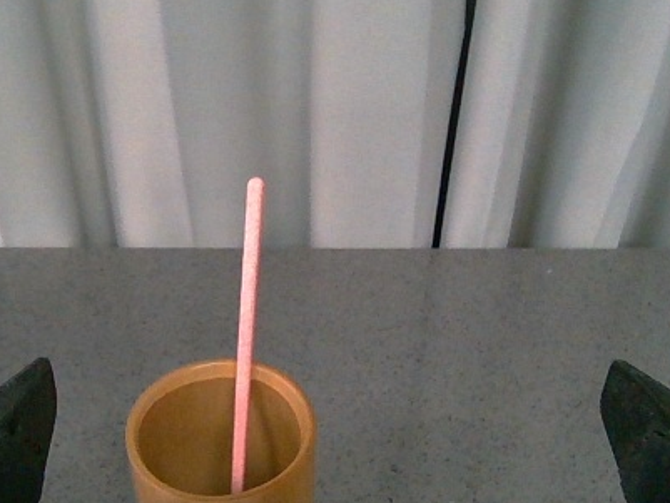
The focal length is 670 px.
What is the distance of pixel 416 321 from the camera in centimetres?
56.6

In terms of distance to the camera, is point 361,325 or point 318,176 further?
point 318,176

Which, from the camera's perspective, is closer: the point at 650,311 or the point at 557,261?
the point at 650,311

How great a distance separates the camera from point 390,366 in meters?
0.517

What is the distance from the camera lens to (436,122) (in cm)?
60.5

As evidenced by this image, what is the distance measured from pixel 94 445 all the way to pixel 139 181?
0.265 metres

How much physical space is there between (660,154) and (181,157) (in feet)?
1.492

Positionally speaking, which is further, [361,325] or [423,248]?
[423,248]

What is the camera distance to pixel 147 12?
511mm

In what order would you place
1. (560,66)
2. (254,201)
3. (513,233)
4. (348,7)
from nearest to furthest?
(254,201), (348,7), (560,66), (513,233)

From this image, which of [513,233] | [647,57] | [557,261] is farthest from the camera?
[513,233]

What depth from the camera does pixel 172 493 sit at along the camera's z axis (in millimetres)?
254

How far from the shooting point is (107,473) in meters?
0.414

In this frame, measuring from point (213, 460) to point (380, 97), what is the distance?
354 mm

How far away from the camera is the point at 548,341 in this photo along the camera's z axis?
554 millimetres

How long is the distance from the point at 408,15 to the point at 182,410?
0.371 m

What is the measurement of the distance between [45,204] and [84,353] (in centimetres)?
18.6

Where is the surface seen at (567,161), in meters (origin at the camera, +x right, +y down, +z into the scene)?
(0.218, -0.086, 0.653)

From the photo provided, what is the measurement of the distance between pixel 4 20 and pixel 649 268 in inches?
24.18

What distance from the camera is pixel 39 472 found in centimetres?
9.1

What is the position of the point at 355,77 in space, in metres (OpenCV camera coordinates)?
(0.016, -0.148, 0.566)

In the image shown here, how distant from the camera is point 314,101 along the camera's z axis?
58.1 cm

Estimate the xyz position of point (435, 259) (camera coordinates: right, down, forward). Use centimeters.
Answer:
(9.4, 0.8, 65.2)
